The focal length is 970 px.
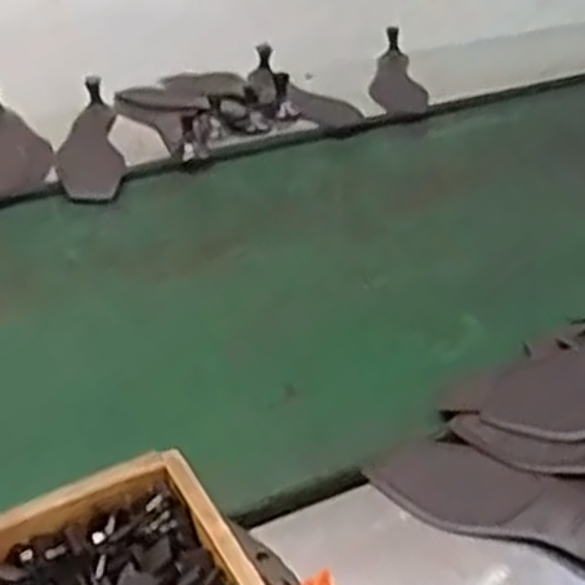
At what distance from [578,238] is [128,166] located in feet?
1.714

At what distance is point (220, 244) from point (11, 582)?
0.505 m

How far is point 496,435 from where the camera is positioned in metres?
0.741

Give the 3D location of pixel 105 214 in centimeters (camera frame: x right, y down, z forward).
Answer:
(-20.5, -8.7, 109.2)

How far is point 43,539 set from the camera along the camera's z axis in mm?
635

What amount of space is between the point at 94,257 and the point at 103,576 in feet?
1.558

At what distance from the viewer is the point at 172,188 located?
44.42 inches

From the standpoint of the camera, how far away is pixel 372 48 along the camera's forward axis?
6.738 ft

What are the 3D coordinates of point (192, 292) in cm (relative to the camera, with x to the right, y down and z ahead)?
(-10.0, -0.1, 100.1)

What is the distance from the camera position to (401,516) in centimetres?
68.6

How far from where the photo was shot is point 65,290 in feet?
3.281

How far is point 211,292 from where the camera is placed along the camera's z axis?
100.1cm

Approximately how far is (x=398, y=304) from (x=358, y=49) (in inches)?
48.63

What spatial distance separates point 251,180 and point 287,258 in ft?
0.519

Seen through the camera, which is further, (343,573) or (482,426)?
(482,426)

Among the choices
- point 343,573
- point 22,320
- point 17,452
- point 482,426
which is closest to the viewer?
point 343,573

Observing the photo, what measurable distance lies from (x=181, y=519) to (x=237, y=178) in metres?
0.594

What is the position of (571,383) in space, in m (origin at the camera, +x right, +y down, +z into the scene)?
(0.234, 0.076, 0.799)

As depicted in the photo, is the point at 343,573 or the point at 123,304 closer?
the point at 343,573

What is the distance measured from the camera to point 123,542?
630mm

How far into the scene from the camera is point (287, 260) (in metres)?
1.036

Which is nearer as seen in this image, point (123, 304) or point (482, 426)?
point (482, 426)

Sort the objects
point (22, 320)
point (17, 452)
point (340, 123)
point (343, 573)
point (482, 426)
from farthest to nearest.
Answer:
point (340, 123) → point (22, 320) → point (17, 452) → point (482, 426) → point (343, 573)
